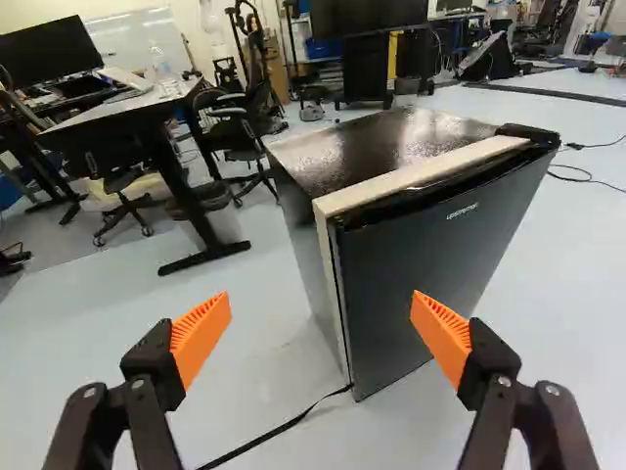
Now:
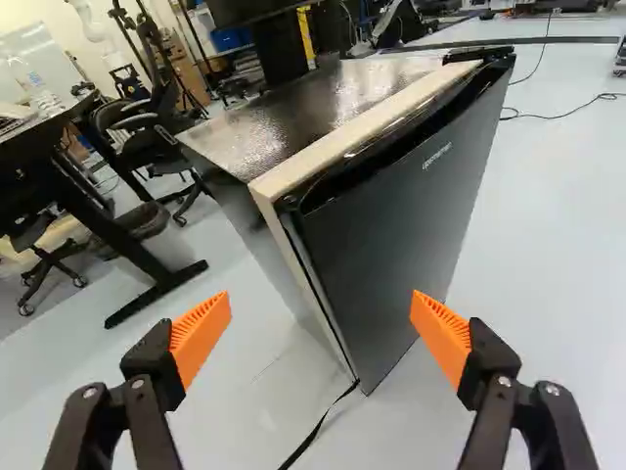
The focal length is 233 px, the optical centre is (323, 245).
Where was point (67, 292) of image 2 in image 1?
[135, 236]
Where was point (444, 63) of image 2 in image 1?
[496, 133]
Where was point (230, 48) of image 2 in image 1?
[319, 57]
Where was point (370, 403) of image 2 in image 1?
[359, 409]
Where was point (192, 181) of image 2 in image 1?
[256, 170]
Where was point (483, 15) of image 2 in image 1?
[583, 67]
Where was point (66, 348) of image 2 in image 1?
[122, 281]
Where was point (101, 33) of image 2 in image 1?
[214, 26]
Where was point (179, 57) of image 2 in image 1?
[273, 57]
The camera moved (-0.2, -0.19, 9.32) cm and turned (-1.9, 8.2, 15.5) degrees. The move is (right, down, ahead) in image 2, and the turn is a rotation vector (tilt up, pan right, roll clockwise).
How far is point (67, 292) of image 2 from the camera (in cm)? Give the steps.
Same point in image 1: (135, 236)
Lens distortion: too large to triangulate
Estimated depth: about 148.5 cm
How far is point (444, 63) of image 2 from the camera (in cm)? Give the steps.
Same point in image 1: (496, 133)
Lens distortion: small
Without the rotation = (496, 133) rotated by (1.9, -8.2, -15.5) degrees = (418, 97)
Disparity in y = 97 - 63 = 34 px
Pixels from centre = 97 - 245 = -148 px
Depth = (focal length * move down - pixels from centre * move ahead) / disparity = (233 * (-0.19) - (-148) * 9.32) / 34 = (-44.27 - (-1379.36)) / 34 = 1335.09 / 34 = 39.3 cm
